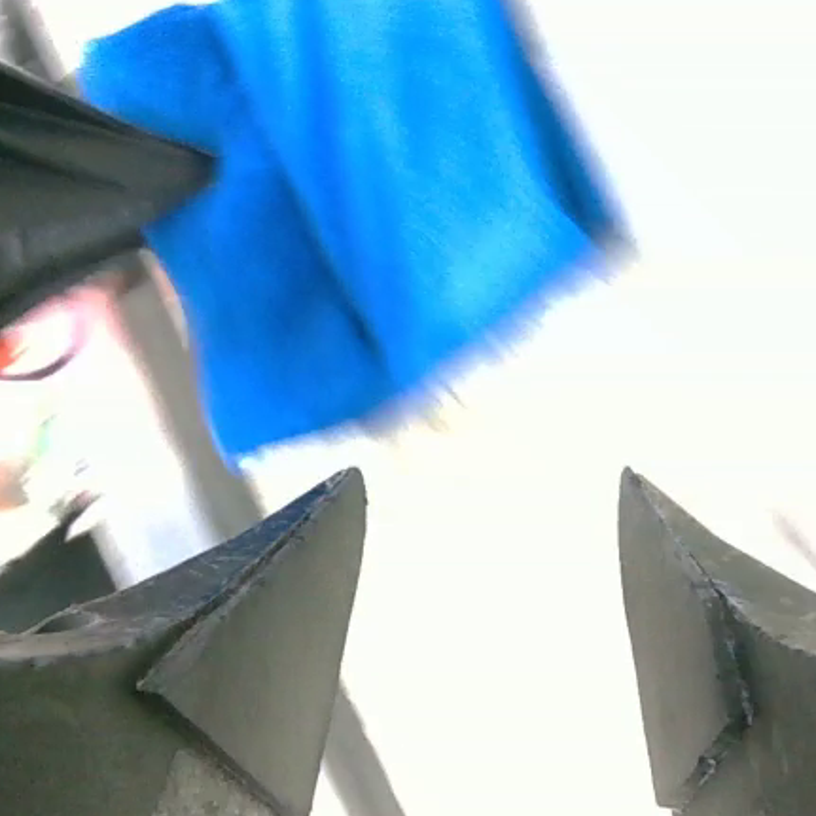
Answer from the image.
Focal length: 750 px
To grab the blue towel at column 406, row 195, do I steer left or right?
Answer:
left
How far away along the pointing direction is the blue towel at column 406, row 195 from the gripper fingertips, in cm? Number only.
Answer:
9.1
